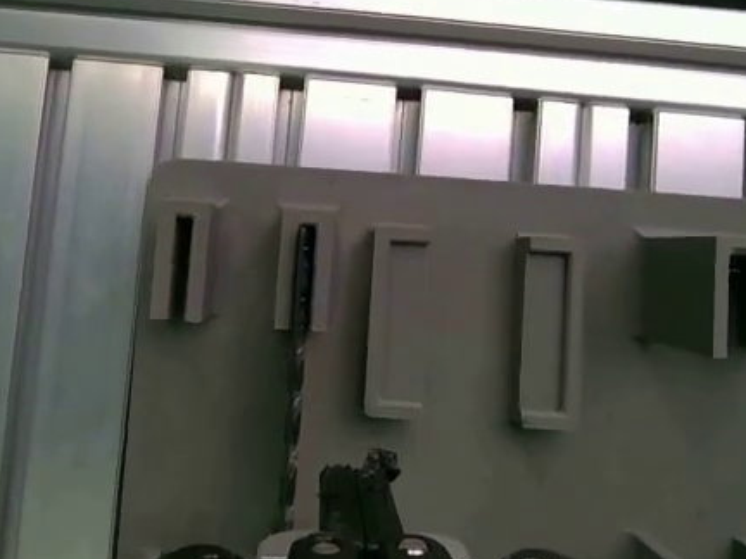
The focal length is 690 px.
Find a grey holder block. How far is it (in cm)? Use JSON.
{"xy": [550, 259], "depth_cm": 21.1}
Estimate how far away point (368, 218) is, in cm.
22.0
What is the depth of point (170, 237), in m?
0.198
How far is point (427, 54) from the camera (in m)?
0.230
